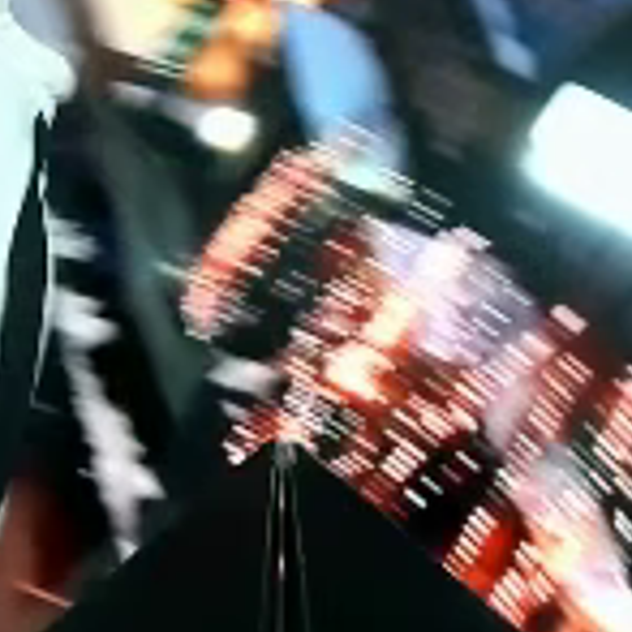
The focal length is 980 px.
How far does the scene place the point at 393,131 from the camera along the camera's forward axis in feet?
1.357

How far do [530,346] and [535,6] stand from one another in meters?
0.142

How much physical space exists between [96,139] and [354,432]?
170 mm

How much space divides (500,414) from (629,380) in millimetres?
50

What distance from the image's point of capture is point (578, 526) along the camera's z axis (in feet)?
1.223

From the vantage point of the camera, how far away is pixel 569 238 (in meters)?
0.395

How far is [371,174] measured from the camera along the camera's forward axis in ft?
1.349

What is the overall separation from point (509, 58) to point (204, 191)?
137mm

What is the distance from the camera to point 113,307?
0.413 metres

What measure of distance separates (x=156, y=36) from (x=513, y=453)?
0.771ft

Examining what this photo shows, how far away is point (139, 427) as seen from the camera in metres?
0.402

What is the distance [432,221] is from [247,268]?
0.078 metres

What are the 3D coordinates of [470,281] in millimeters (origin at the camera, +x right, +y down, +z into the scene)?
(62, -14, 397)

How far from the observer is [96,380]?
1.339ft

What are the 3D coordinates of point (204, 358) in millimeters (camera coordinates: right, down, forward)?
(-46, 18, 404)

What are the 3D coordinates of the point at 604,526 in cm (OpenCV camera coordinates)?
(10.8, 7.9, 37.2)

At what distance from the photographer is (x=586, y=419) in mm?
380

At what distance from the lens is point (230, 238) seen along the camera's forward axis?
413 mm
